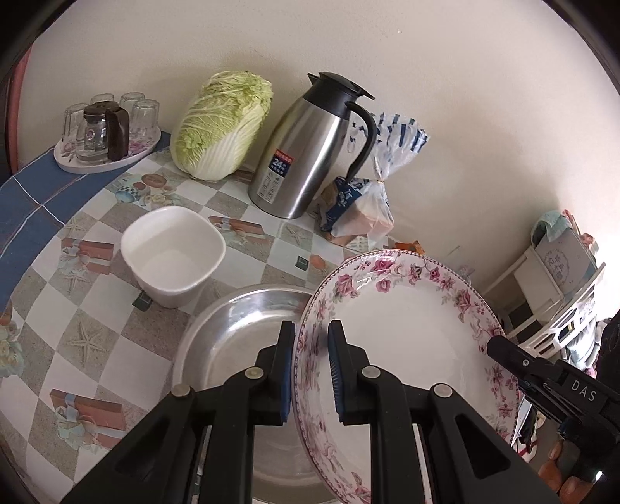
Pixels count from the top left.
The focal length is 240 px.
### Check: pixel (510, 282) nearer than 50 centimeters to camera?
no

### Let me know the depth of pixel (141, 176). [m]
approximately 0.325 meters

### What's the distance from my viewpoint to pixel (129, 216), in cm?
approximately 27.2 centimeters

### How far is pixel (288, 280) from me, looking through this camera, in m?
approximately 0.346 meters

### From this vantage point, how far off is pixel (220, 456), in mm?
approximately 43 millimeters

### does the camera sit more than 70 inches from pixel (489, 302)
no

